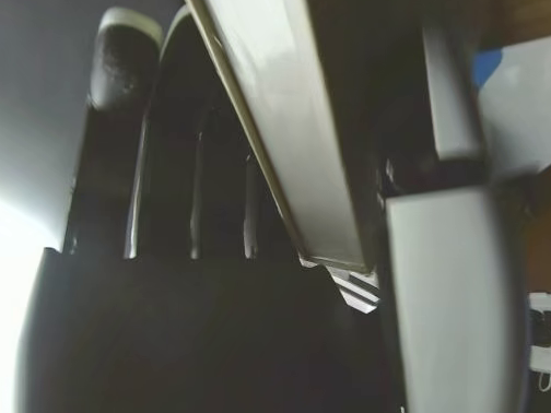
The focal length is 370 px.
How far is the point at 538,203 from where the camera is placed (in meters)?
0.922

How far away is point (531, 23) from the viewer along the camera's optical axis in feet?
1.091

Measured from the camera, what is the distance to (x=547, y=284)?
2.556 ft

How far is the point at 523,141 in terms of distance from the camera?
47.0cm

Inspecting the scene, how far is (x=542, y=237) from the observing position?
2.828ft

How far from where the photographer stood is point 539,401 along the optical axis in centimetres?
88.5

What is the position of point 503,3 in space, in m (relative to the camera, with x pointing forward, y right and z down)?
(0.347, 0.212, -0.189)

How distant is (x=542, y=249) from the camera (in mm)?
846

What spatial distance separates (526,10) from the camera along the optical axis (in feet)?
1.095

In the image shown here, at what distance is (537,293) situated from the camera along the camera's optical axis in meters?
0.796

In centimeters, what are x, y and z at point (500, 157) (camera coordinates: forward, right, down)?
(51.7, 32.1, -6.9)
